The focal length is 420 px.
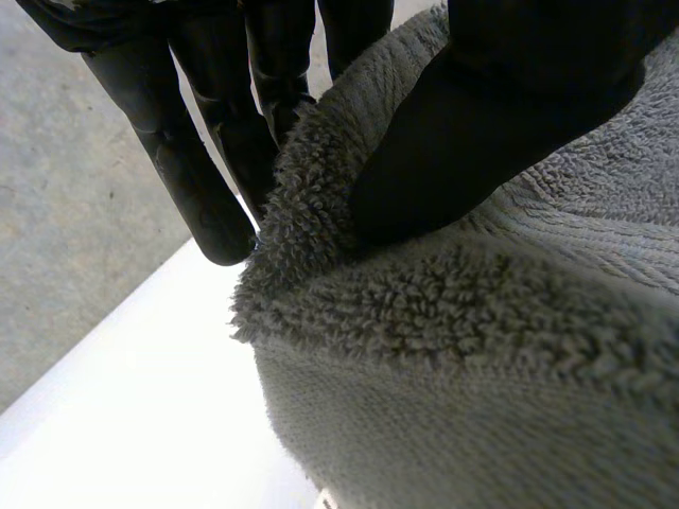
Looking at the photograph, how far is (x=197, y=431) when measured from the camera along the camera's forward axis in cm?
26.9

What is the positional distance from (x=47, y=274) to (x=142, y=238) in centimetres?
10.8

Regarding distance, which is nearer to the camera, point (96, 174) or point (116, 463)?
point (116, 463)

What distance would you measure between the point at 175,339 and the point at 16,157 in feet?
0.905

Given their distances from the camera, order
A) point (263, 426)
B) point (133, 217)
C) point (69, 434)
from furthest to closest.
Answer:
point (133, 217) → point (69, 434) → point (263, 426)

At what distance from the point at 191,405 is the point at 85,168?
32.8 cm

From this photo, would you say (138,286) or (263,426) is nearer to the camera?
(263,426)

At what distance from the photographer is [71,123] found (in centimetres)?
45.4

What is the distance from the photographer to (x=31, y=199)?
17.69 inches

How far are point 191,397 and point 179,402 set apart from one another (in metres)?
0.011

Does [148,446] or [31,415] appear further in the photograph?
[31,415]

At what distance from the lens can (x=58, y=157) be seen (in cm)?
45.4

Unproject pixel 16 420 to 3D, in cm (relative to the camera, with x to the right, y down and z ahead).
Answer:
(-34.2, 17.2, 43.5)

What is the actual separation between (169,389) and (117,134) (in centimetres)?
31.6

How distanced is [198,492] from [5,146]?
0.417 metres

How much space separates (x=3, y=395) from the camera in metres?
0.470

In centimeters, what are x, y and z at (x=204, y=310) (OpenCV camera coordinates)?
(-12.3, 4.7, 37.6)

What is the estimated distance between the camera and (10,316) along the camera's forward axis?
460mm

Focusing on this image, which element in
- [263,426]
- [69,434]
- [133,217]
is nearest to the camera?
[263,426]

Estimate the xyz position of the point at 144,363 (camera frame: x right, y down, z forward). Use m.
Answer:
(-0.174, 0.094, 0.369)

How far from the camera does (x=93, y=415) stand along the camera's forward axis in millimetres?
355

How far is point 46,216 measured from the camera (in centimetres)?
45.8

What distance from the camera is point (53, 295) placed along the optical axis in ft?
1.560
